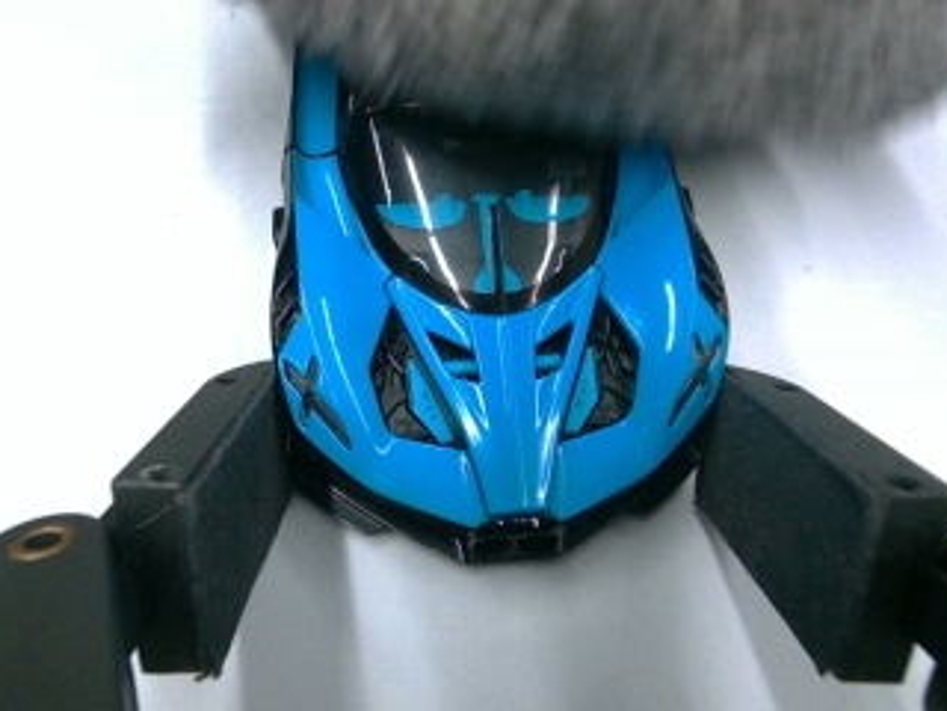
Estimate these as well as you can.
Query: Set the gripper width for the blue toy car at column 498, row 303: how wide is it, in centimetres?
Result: 6 cm
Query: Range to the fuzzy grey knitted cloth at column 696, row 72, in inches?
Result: 4 in
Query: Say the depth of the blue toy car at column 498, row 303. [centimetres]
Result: 8 cm
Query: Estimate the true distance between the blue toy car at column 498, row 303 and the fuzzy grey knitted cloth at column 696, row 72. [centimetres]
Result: 5 cm
